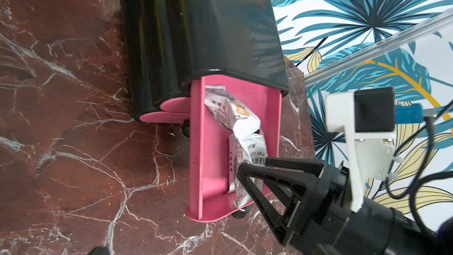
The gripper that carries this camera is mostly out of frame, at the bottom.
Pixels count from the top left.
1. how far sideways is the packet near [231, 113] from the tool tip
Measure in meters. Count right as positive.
0.024
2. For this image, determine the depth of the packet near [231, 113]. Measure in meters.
0.245
